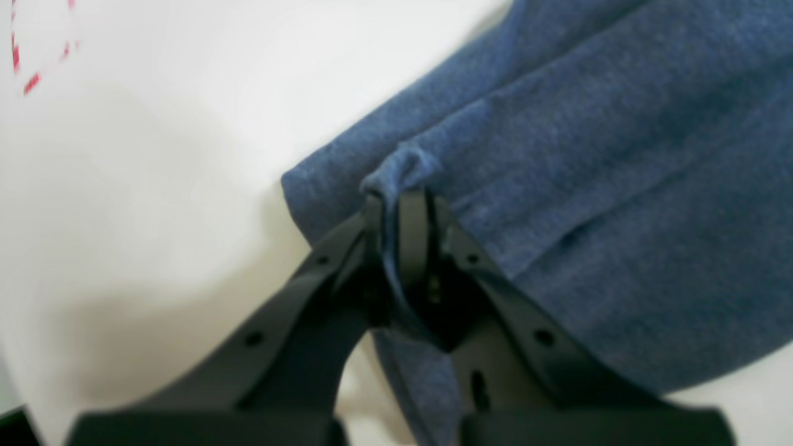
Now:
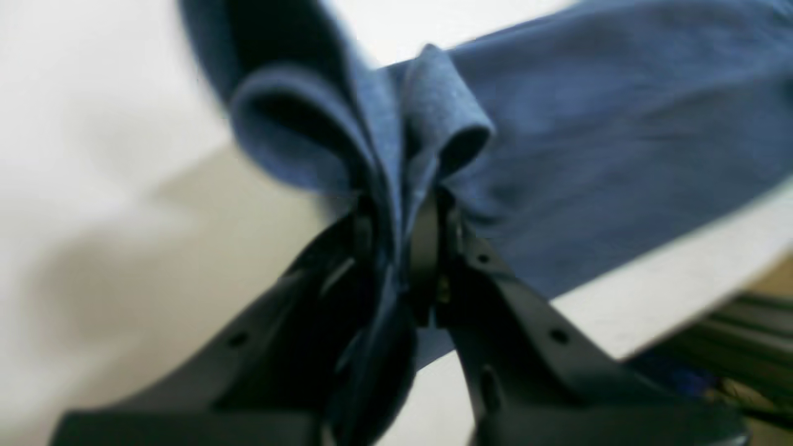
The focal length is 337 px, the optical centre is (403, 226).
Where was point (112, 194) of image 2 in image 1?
[235, 189]
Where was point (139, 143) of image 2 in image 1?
[260, 136]
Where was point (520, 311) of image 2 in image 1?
on the gripper
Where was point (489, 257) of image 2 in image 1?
on the gripper
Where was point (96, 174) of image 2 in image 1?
[222, 168]
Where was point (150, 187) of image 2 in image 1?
[269, 184]
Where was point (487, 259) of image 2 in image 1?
on the gripper
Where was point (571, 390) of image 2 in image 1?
on the gripper
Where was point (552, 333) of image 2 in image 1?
on the gripper
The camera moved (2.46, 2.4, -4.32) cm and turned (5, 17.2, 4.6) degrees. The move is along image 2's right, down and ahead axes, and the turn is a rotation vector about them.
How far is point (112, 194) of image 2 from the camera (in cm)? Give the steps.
Match in image 1: (235, 189)
Lens distortion: small
Corrected for the turn = (235, 189) rotated by (-5, -17.2, -4.6) degrees = (80, 235)
Disparity in y = 235 - 194 = 41 px
Pixels from centre = 235 - 226 = 9 px
Depth = (focal length * move down - pixels from centre * move ahead) / disparity = (337 * 2.4 - 9 * (-4.32)) / 41 = (808.8 - (-38.88)) / 41 = 847.68 / 41 = 20.7 cm
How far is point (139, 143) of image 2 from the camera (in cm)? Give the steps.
Match in image 1: (260, 136)
Lens distortion: small
Corrected for the turn = (260, 136) rotated by (-5, -17.2, -4.6) degrees = (116, 170)
Disparity in y = 170 - 143 = 27 px
Pixels from centre = 170 - 226 = -56 px
Depth = (focal length * move down - pixels from centre * move ahead) / disparity = (337 * 2.4 - (-56) * (-4.32)) / 27 = (808.8 - 241.92) / 27 = 566.88 / 27 = 21.0 cm
